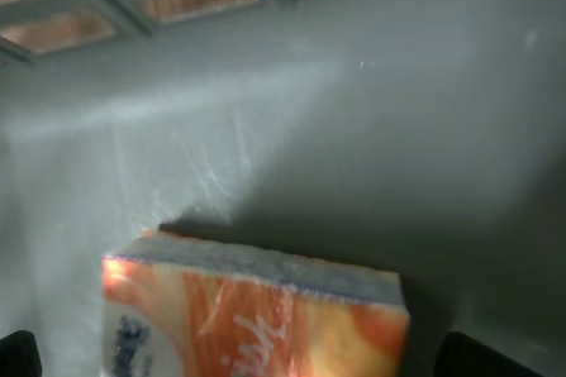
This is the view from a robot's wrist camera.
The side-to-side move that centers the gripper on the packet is 0.5 centimeters right.
